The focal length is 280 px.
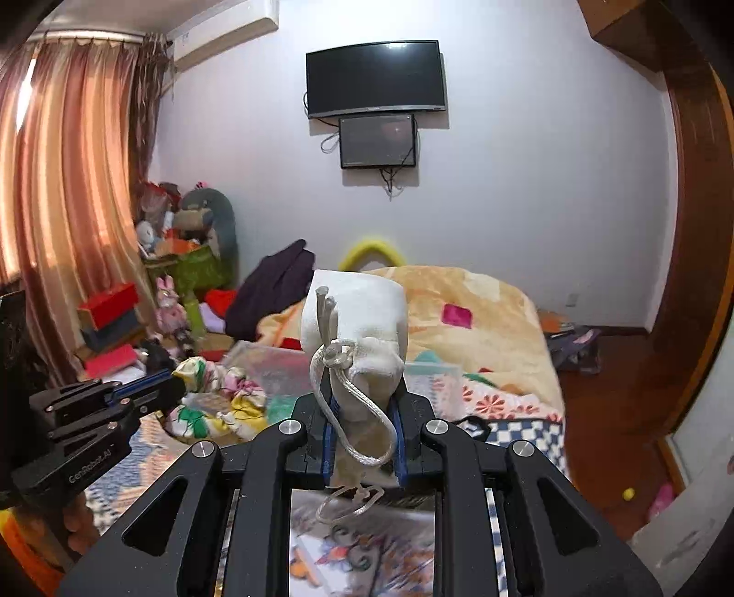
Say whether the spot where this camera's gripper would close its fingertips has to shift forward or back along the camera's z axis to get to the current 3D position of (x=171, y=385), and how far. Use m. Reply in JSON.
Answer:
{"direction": "forward", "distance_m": 0.028}

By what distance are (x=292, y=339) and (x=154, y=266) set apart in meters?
1.31

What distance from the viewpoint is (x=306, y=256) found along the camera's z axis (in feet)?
3.41

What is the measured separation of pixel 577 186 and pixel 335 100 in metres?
1.41

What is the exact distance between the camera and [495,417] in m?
0.28

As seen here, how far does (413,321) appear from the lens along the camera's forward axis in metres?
0.71

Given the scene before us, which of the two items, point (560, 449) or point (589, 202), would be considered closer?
point (560, 449)

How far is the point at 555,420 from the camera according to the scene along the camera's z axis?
261mm

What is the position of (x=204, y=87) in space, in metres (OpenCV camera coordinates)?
(-1.068, -1.488, 1.298)

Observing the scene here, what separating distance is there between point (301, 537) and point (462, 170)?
1546 millimetres

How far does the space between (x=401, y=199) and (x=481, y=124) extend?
2.025ft

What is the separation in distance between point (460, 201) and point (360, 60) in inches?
37.10

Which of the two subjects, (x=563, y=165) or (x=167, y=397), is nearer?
(x=167, y=397)

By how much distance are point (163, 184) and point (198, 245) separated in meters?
0.60

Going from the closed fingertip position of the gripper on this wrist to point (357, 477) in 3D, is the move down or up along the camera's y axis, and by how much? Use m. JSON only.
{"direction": "down", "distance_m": 0.039}

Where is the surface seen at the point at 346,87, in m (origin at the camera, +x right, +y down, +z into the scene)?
(-0.070, -1.128, 1.157)

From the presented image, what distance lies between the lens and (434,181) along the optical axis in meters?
1.35

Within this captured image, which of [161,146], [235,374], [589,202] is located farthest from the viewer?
[161,146]

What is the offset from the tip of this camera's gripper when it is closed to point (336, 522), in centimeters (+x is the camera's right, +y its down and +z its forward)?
(-2.1, 14.9, 6.0)

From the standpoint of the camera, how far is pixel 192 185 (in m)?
1.62

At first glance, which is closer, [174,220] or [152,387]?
[152,387]

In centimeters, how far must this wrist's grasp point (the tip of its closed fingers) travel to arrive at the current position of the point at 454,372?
16.4

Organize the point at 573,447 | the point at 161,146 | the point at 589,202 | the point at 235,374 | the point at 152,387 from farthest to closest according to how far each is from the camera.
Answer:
1. the point at 161,146
2. the point at 589,202
3. the point at 573,447
4. the point at 235,374
5. the point at 152,387

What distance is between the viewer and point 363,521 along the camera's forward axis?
18.9 cm

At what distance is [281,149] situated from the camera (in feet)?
4.71

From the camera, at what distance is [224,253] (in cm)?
161.1

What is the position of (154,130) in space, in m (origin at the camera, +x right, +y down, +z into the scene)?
(-1.535, -1.303, 1.395)
